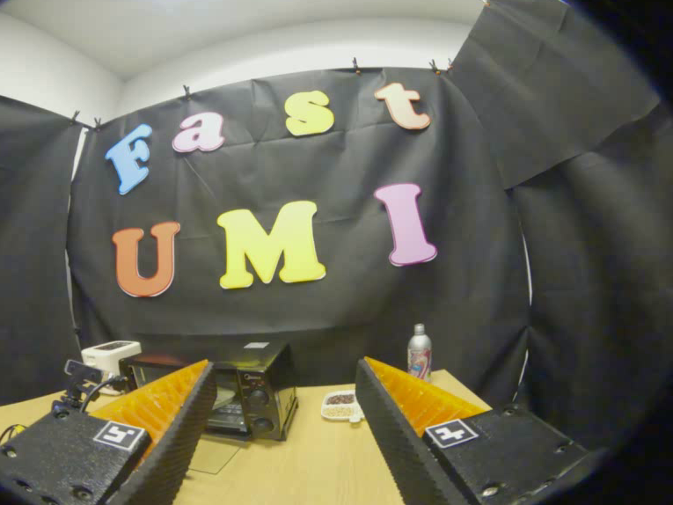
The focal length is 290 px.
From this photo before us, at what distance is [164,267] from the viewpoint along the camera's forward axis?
90.3cm

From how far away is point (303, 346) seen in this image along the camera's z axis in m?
0.880

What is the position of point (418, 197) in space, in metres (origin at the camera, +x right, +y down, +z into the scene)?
(0.288, -0.211, 0.939)

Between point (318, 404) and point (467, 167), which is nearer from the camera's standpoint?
point (318, 404)

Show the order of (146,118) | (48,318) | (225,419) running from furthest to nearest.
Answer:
(146,118)
(48,318)
(225,419)

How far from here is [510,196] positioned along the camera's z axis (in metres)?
0.877

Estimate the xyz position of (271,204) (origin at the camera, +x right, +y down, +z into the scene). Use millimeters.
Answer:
(-226, -193, 970)

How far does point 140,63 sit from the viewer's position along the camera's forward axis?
54.05 inches

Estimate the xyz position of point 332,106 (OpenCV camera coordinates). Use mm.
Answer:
(10, -685, 1036)

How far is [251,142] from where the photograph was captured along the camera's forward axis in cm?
101.2

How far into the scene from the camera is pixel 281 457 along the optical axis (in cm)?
38.7

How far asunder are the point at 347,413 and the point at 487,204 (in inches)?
34.06

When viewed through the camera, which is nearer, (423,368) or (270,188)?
(423,368)

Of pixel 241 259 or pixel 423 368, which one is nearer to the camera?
pixel 423 368

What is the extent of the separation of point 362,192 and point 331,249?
24.8 centimetres

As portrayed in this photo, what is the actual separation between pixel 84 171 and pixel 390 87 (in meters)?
1.526

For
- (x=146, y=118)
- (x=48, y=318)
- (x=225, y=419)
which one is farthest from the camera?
(x=146, y=118)

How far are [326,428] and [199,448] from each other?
275mm

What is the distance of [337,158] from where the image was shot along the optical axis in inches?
39.05

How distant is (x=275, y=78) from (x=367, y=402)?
4.623 feet

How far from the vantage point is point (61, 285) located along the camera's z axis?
732 millimetres

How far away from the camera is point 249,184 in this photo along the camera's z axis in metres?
0.978

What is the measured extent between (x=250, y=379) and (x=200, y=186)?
843 millimetres
